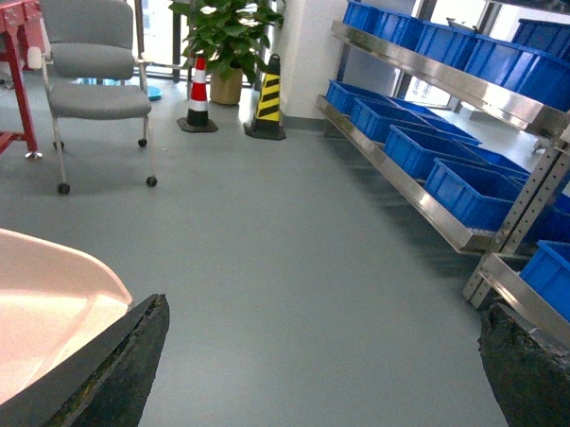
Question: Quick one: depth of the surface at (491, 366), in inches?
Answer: I'd estimate 3.6 inches.

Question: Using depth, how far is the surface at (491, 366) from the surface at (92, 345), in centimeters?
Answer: It comes to 9.2 centimeters.

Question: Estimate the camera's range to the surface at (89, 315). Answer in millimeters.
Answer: I'd estimate 233 millimeters.

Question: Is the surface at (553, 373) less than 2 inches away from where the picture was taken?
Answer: No.

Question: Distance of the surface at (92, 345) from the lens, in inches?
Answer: 3.0 inches.

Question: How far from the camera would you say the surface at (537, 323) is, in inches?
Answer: About 52.6 inches.

